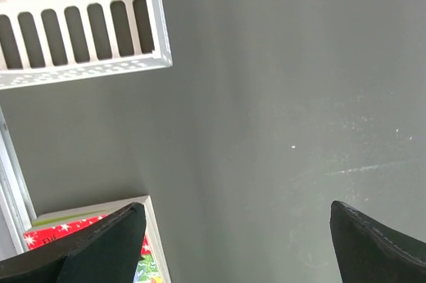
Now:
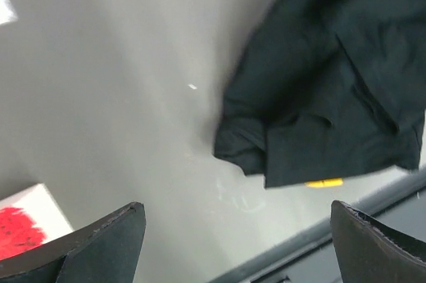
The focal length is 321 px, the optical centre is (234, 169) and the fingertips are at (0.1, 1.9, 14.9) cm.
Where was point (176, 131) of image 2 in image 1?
[270, 182]
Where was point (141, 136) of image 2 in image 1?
[239, 178]
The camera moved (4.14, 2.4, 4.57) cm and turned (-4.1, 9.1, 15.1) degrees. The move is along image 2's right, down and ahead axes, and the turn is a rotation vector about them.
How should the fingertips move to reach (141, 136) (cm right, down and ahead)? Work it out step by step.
Same point in image 1: (239, 178)
Lens distortion: small
Corrected for the turn = (239, 178) rotated by (4.1, -9.1, -15.1) degrees = (187, 160)
Parallax in x = 187 − 141 = 46 px
Pixels from centre = 187 − 234 = -47 px
Depth = (focal length × move right − pixels from centre × move ahead) ÷ parallax = (321 × 4.14 − (-47) × 4.57) ÷ 46 = (1328.94 − (-214.79)) ÷ 46 = 1543.73 ÷ 46 = 33.6 cm
Right of the camera = (x − centre x) × depth ÷ focal length = (141 − 234) × 33.6 ÷ 321 = -9.7 cm
Down from the camera = (y − centre y) × depth ÷ focal length = (136 − 169) × 33.6 ÷ 321 = -3.5 cm
Offset = (right, down, depth) − fingertips = (-9.7, -3.5, 33.6) − (0.1, 1.9, 14.9) = (-9.8, -5.4, 18.7) cm
Would closing now pinch that exact spot? no
